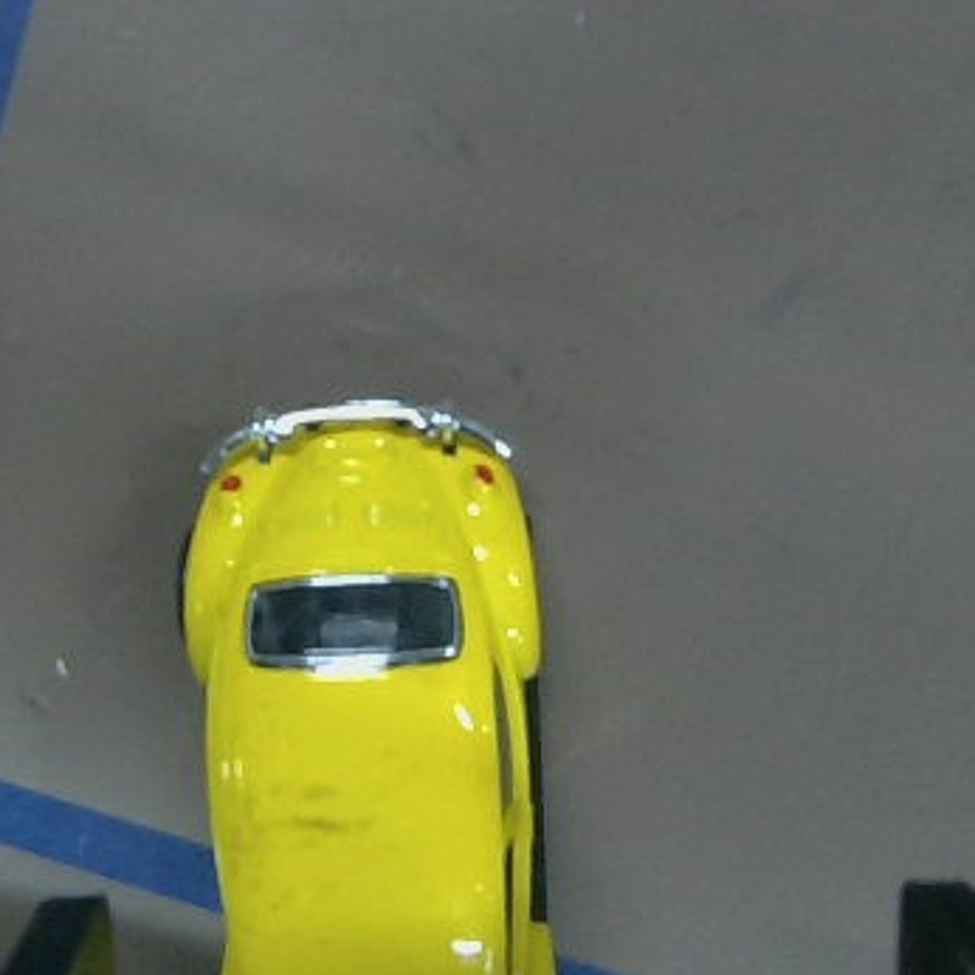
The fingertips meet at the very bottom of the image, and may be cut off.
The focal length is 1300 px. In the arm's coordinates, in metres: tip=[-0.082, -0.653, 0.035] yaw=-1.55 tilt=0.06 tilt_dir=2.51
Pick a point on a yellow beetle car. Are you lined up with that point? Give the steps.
Yellow beetle car: pixel (359, 601)
Where the gripper would land: (499, 928)
Gap right in the picture ~ -0.017 m
Gap up in the picture ~ 0.040 m
Picture right, in the arm's axes = (cos(yaw), sin(yaw)) = (cos(-1.55), sin(-1.55)) = (0.021, -1.000)
Picture up, in the arm's axes = (-sin(yaw), cos(yaw)) = (1.000, 0.021)
Move = gap right * picture right + gap up * picture up = -0.017 * (0.021, -1.000) + 0.040 * (1.000, 0.021) = (0.040, 0.018) m
Goal = tip + move = (-0.082, -0.653) + (0.040, 0.018) = (-0.042, -0.635) m
Length of the move = sqrt(0.040**2 + 0.018**2) = 0.044 m
Lined up (within 0.02 m)? 0.044 >= 0.02, so no
